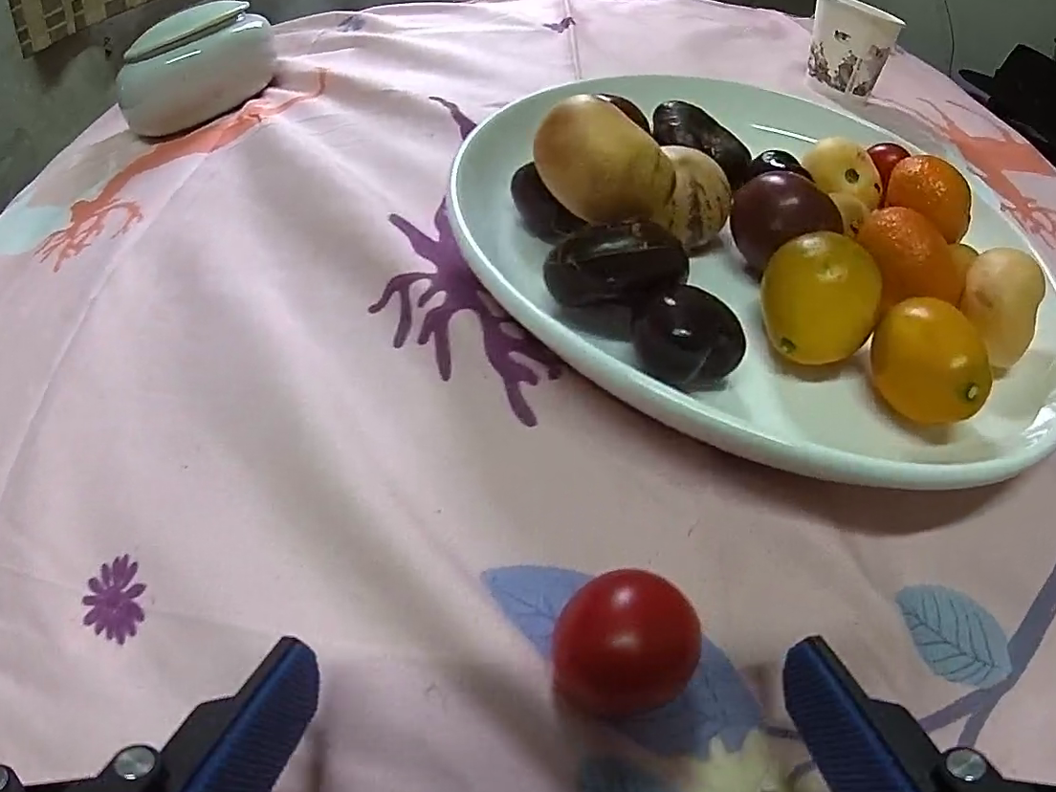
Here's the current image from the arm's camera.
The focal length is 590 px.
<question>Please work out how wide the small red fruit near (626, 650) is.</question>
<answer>roughly 0.030m</answer>
